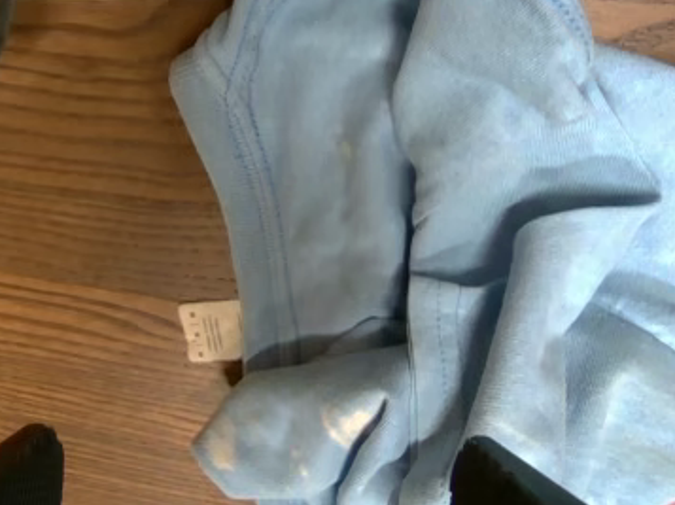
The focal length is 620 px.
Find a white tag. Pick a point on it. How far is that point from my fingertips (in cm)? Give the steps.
Where the fingertips would meet: at (254, 459), depth ~ 9.5 cm
White tag: at (210, 318), depth ~ 23.9 cm
Forward = object depth - fingertip depth = 23.9 - 9.5 = 14.4 cm
Right of the fingertips ~ -1.9 cm
Down from the fingertips ~ -0.4 cm
Straight-line distance = sqrt(forward**2 + right**2 + down**2) = sqrt(14.4**2 + (-1.9)**2 + (-0.4)**2) = 14.5 cm
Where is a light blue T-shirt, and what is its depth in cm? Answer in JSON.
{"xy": [547, 214], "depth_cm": 19.0}
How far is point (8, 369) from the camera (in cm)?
26.4
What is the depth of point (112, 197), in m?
0.225
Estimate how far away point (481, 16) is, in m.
0.170
